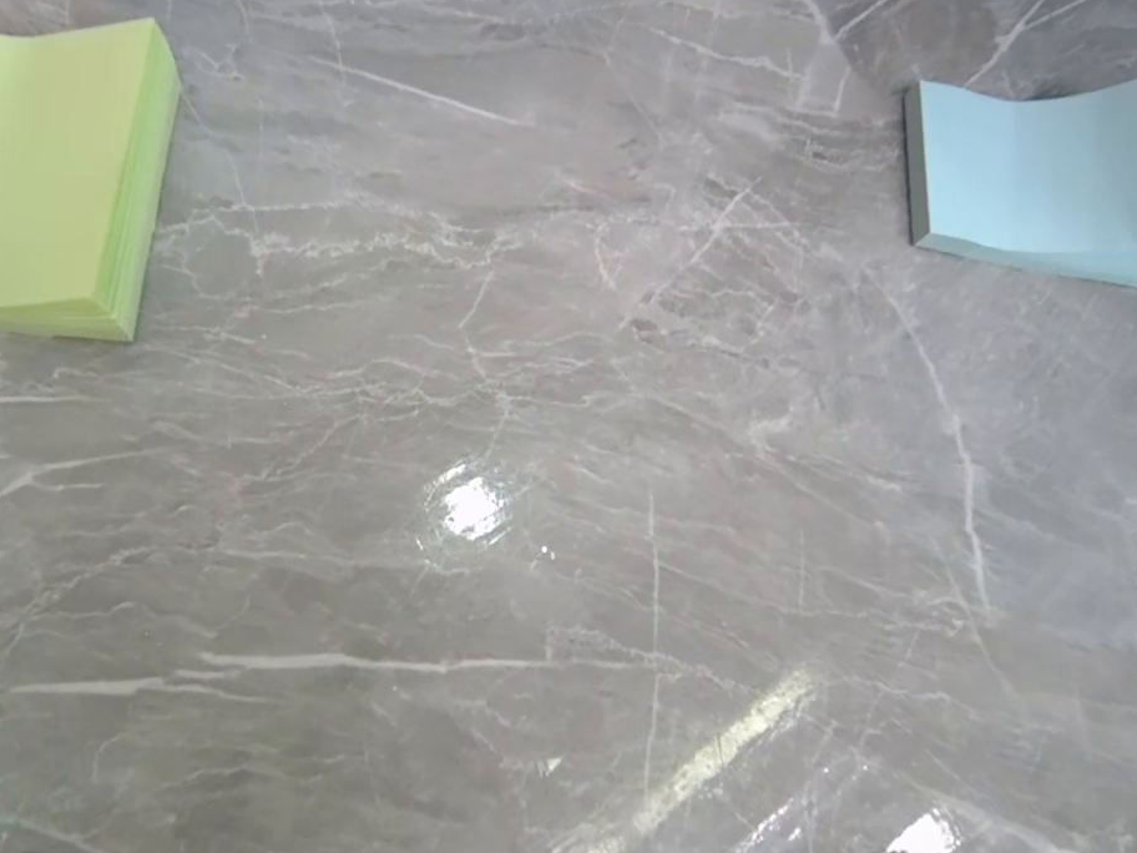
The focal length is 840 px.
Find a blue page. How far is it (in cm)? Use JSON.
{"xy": [1055, 183], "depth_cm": 25.9}
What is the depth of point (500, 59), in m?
0.257
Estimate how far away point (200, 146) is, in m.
0.235
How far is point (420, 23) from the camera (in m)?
0.257
